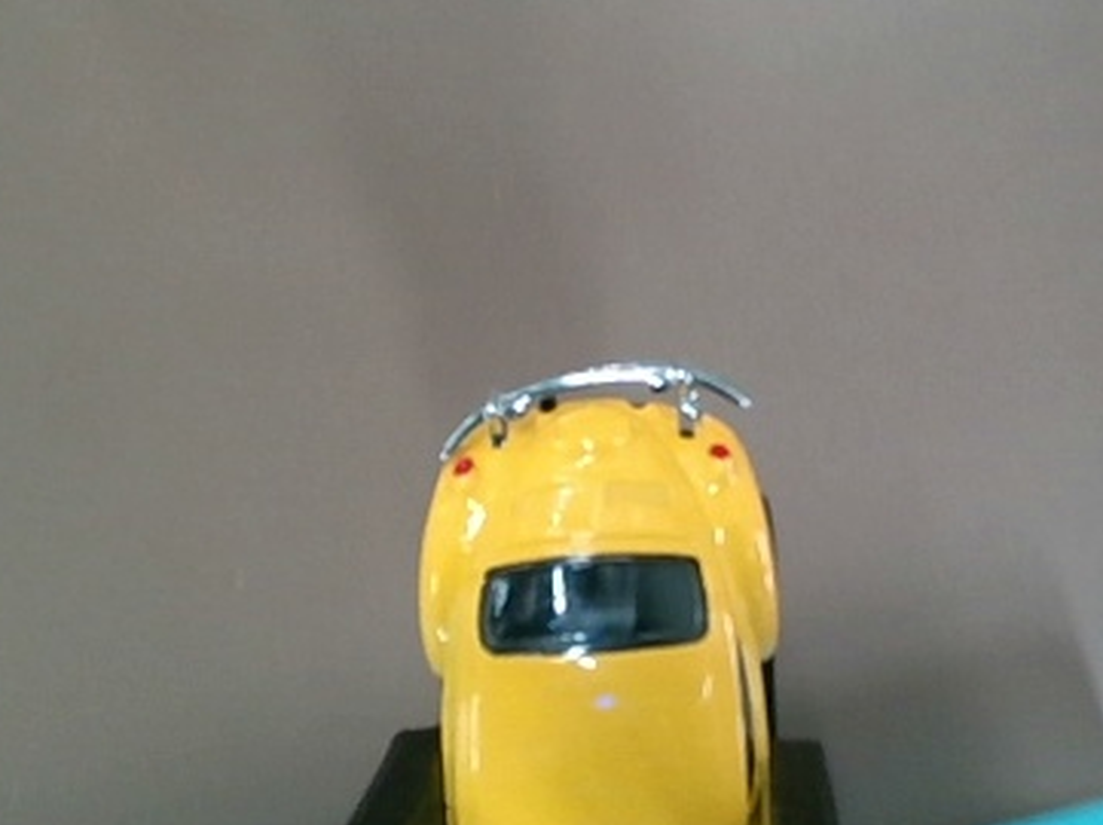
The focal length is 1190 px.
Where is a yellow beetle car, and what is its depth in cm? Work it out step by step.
Position in the image: (597, 539)
Opposite edges: (443, 737), (767, 731)
Apparent span = √((767 - 443)² + (737 - 731)²) = 324 px
True span ≈ 4.0 cm
Depth = focal length × true span / apparent span = 1190 × 4.0 / 324 = 14.7 cm
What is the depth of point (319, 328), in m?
0.33
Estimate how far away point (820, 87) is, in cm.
30.7
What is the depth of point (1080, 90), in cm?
30.2
